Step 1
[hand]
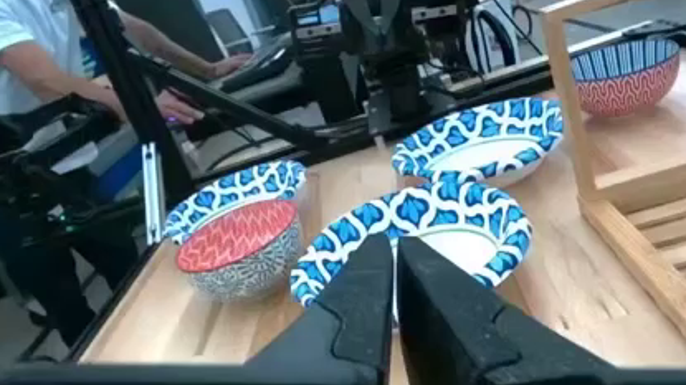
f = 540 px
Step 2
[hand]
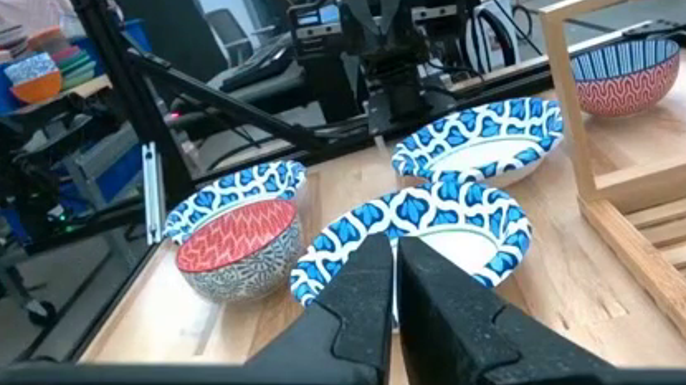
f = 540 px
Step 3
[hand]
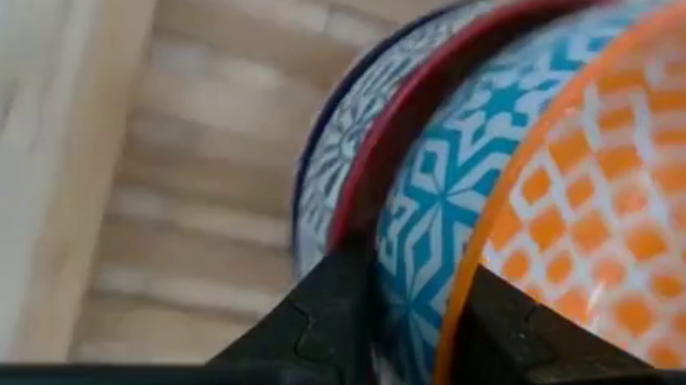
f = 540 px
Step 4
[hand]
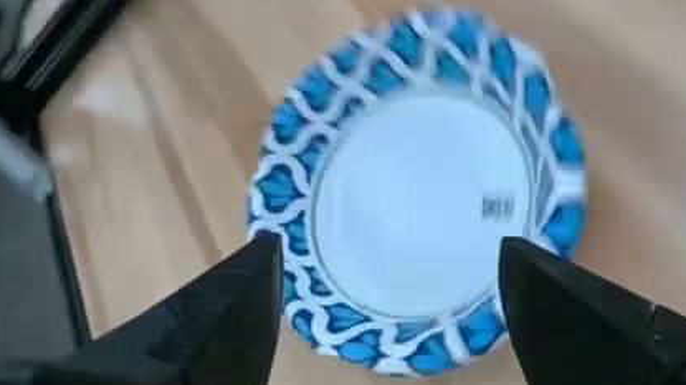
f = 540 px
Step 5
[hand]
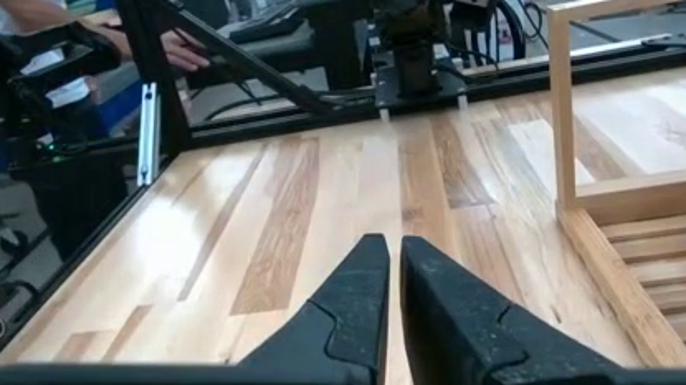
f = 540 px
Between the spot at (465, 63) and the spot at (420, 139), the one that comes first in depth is the spot at (420, 139).
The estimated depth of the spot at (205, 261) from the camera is 49.1 cm.
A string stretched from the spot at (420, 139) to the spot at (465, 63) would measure 30.3 cm.
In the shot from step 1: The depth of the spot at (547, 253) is 40.6 cm.
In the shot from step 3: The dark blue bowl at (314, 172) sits 11.4 cm from the camera.
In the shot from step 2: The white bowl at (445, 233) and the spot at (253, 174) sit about 35.3 cm from each other.
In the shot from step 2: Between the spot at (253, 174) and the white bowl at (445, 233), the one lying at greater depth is the spot at (253, 174).
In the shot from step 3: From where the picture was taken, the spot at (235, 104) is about 18.6 cm away.
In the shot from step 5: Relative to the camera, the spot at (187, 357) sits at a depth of 37.3 cm.
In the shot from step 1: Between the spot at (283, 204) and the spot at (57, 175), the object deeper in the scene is the spot at (57, 175).
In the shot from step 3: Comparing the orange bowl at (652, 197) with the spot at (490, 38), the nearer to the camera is the spot at (490, 38).
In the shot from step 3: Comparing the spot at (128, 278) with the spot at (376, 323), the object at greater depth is the spot at (128, 278).
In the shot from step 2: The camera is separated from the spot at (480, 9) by 142.2 cm.
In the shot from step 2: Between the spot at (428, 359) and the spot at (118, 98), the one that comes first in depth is the spot at (428, 359).
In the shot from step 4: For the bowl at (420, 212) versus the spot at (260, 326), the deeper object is the bowl at (420, 212).
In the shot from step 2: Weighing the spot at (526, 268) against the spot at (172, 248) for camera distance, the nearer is the spot at (526, 268).
